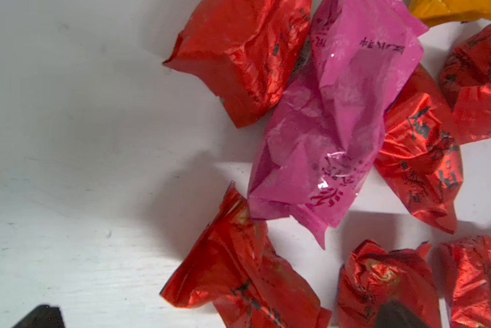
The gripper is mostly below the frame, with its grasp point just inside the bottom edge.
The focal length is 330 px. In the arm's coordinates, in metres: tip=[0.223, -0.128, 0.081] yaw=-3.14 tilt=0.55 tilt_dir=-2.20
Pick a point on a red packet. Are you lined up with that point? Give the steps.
Red packet: at (232, 271)
Spot straight below the gripper: (187, 257)
Error right in the image: about 0.016 m
Error up in the image: about -0.004 m
Image right, in the arm's axes = (cos(yaw), sin(yaw)) = (cos(-3.14), sin(-3.14)) = (-1.000, -0.002)
Image up, in the arm's axes = (-sin(yaw), cos(yaw)) = (0.002, -1.000)
Move = error right * image right + error up * image up = 0.016 * (-1.000, -0.002) + (-0.004) * (0.002, -1.000) = (-0.016, 0.004) m
Target = tip + move = (0.223, -0.128) + (-0.016, 0.004) = (0.207, -0.124) m
Distance to move = sqrt((-0.016)^2 + 0.004^2) = 0.016 m
Lined up (within 0.02 m)? 0.016 < 0.02, so yes
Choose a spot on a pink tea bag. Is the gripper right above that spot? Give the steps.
Pink tea bag: at (323, 137)
Spot straight below the gripper: (187, 257)
Error right in the image: about 0.058 m
Error up in the image: about 0.046 m
Image right, in the arm's axes = (cos(yaw), sin(yaw)) = (cos(-3.14), sin(-3.14)) = (-1.000, -0.002)
Image up, in the arm's axes = (-sin(yaw), cos(yaw)) = (0.002, -1.000)
Move = error right * image right + error up * image up = 0.058 * (-1.000, -0.002) + 0.046 * (0.002, -1.000) = (-0.058, -0.046) m
Target = tip + move = (0.223, -0.128) + (-0.058, -0.046) = (0.165, -0.174) m
Distance to move = sqrt((-0.058)^2 + (-0.046)^2) = 0.074 m
Lined up (within 0.02 m)? 0.074 >= 0.02, so no
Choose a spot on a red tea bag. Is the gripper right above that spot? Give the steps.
Red tea bag: at (242, 39)
Spot straight below the gripper: (187, 257)
Error right in the image: about 0.022 m
Error up in the image: about 0.085 m
Image right, in the arm's axes = (cos(yaw), sin(yaw)) = (cos(-3.14), sin(-3.14)) = (-1.000, -0.002)
Image up, in the arm's axes = (-sin(yaw), cos(yaw)) = (0.002, -1.000)
Move = error right * image right + error up * image up = 0.022 * (-1.000, -0.002) + 0.085 * (0.002, -1.000) = (-0.022, -0.085) m
Target = tip + move = (0.223, -0.128) + (-0.022, -0.085) = (0.201, -0.213) m
Distance to move = sqrt((-0.022)^2 + (-0.085)^2) = 0.088 m
Lined up (within 0.02 m)? 0.088 >= 0.02, so no
